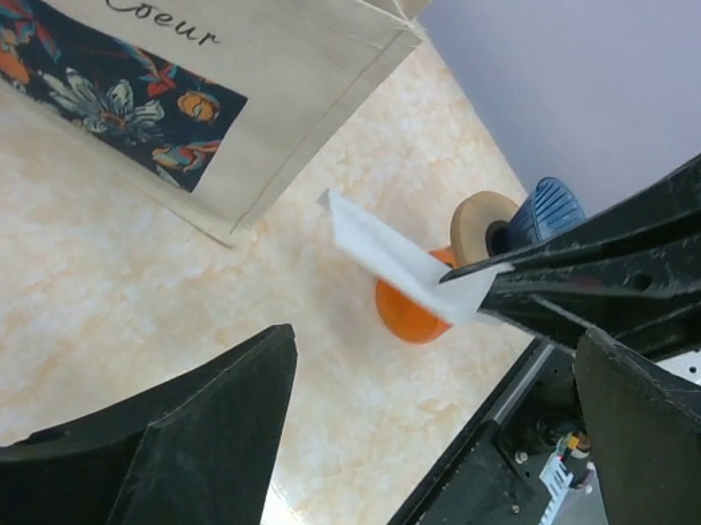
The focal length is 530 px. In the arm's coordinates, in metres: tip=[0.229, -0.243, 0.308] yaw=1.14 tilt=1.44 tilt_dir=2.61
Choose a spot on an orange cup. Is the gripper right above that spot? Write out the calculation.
Orange cup: at (411, 321)
Going straight down, the gripper lands at: (156, 476)
Gap right in the picture ≈ 0.185 m
Gap up in the picture ≈ 0.160 m
Picture right, in the arm's axes = (cos(yaw), sin(yaw)) = (cos(1.14), sin(1.14)) = (0.418, 0.909)
Picture up, in the arm's axes = (-sin(yaw), cos(yaw)) = (-0.909, 0.418)
Move = gap right × picture right + gap up × picture up = 0.185 × (0.418, 0.909) + 0.160 × (-0.909, 0.418) = (-0.068, 0.235) m
New position = tip + move = (0.229, -0.243) + (-0.068, 0.235) = (0.161, -0.008) m
Distance to move = √((-0.068)² + 0.235²) = 0.245 m
Lined up (within 0.02 m)? 0.245 ≥ 0.02, so no
